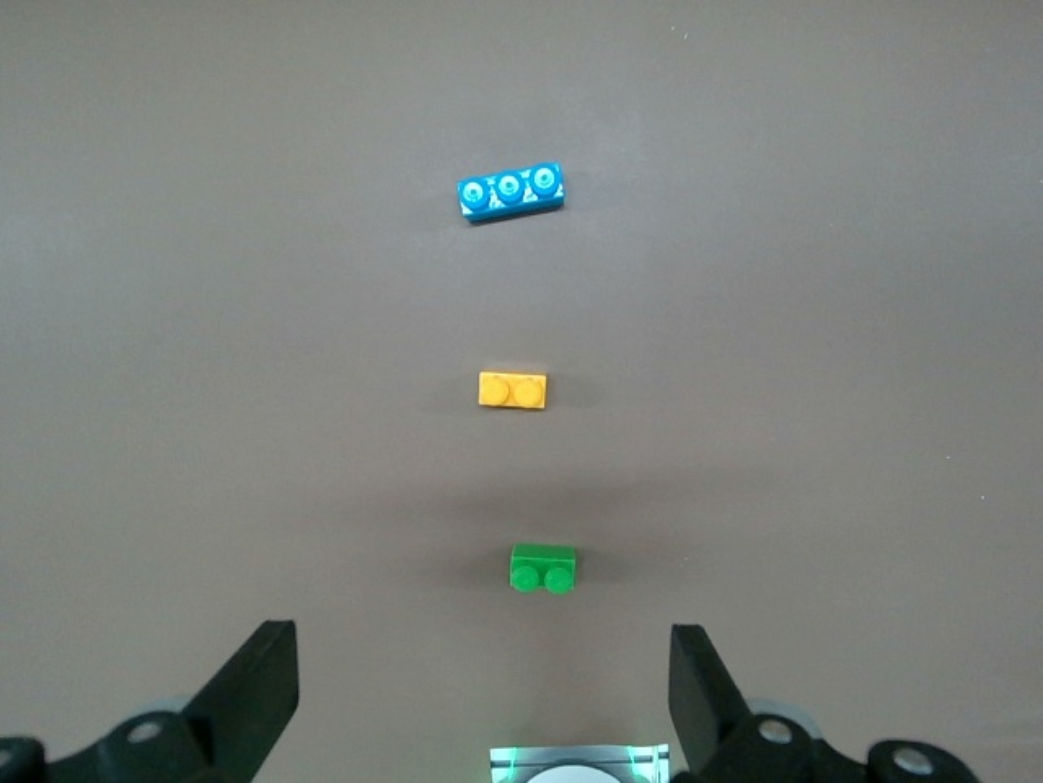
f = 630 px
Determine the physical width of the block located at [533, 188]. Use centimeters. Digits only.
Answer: 4.0
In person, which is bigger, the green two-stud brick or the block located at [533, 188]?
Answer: block
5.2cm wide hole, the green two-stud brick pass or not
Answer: yes
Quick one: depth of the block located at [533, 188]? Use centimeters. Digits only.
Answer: 56.7
